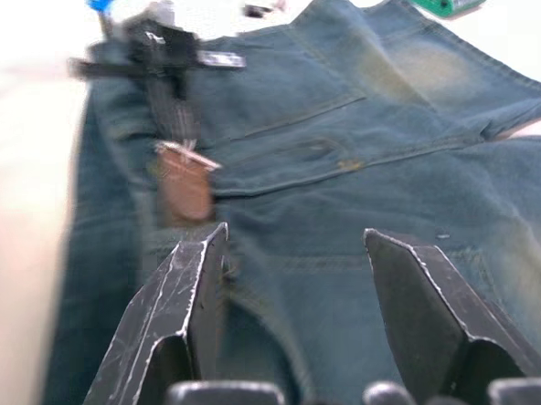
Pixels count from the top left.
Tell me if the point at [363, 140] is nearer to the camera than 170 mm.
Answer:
No
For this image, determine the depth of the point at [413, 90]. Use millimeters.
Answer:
359
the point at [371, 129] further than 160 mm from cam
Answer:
Yes
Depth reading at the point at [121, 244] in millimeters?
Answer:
230
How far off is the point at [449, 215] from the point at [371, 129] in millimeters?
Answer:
103
